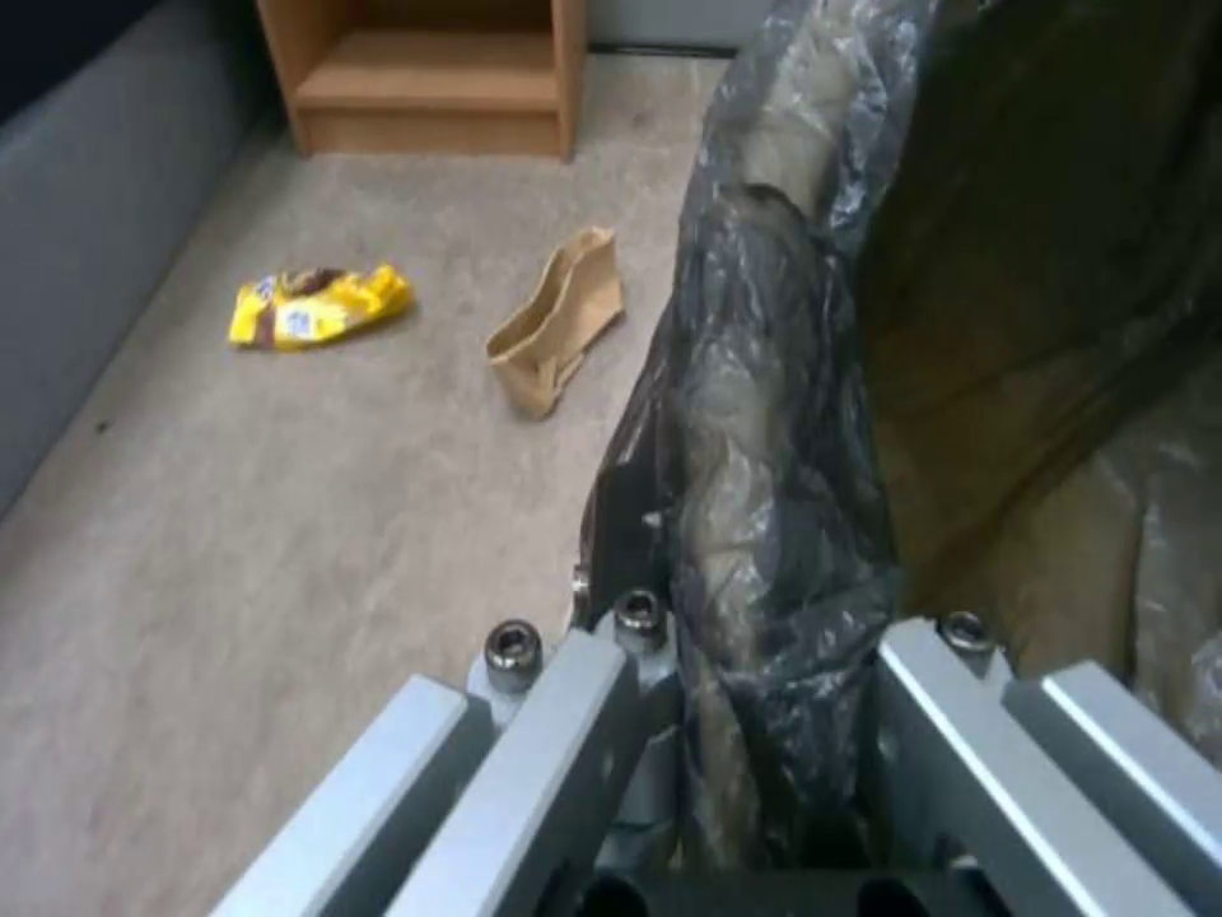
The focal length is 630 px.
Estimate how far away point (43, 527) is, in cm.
53.4
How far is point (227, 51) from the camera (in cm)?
84.7
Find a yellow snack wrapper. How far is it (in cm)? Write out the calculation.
Position in the image: (299, 310)
Endpoints: (231, 320), (414, 293)
Size in the image = √((414 - 231)² + (320 - 293)²) = 185 px
True size ≈ 19.1 cm
Depth = focal length · true size / size in the image = 630 · 19.1 / 185 = 65.0 cm
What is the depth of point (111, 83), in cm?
64.3
